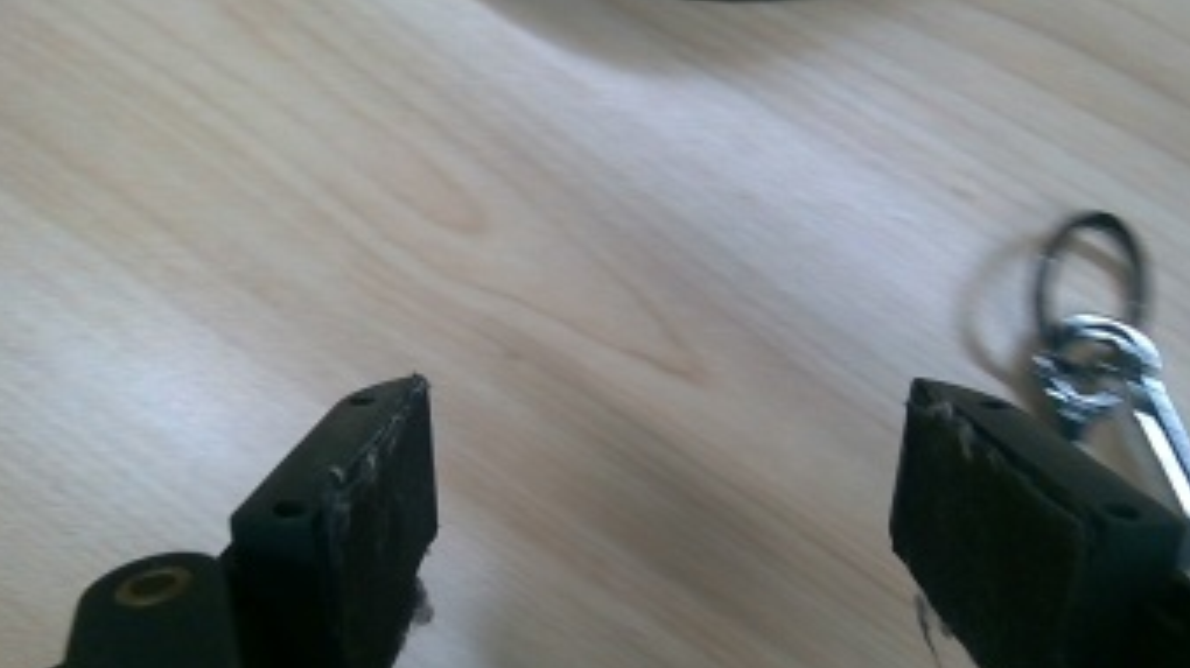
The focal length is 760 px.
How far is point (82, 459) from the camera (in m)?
0.140
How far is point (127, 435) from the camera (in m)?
0.140
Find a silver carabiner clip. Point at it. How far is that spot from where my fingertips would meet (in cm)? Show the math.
Where the fingertips would meet: pixel (664, 446), depth ≈ 11.2 cm
Silver carabiner clip: pixel (1097, 379), depth ≈ 13.9 cm
Ahead = object depth - fingertip depth = 13.9 - 11.2 = 2.7 cm
Right of the fingertips ≈ 8.2 cm
Down from the fingertips ≈ -1.1 cm
Straight-line distance = √(ahead² + right² + down²) = √(2.7² + 8.2² + (-1.1)²) = 8.7 cm
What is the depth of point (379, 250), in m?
0.141
